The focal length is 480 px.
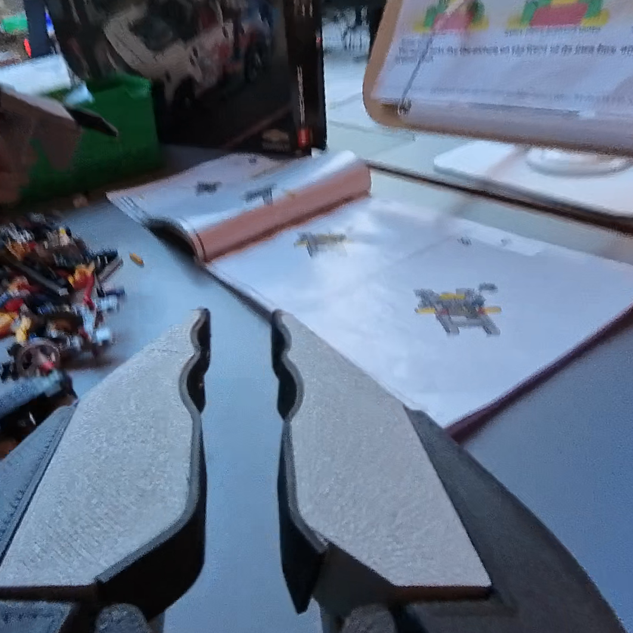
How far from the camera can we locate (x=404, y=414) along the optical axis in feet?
0.317

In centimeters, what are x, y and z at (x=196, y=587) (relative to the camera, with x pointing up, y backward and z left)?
(-11.1, -18.0, 5.0)

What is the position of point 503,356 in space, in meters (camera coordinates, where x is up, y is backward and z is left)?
(-0.024, -0.284, -0.099)

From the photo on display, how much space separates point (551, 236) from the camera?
0.405 meters

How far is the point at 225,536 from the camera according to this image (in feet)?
0.654

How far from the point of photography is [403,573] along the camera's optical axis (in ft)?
0.213

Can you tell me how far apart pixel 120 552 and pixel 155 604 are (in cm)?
1.1

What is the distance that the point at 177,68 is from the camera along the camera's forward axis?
676 millimetres

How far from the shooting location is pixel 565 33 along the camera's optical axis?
398 mm

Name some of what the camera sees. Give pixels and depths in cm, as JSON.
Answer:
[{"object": "open booklet", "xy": [444, 303], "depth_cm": 33.2}, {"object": "dark product box", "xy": [185, 18], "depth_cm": 63.1}]

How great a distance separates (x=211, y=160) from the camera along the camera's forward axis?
667 mm

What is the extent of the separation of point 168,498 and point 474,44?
18.36 inches

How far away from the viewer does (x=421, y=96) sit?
46.3cm
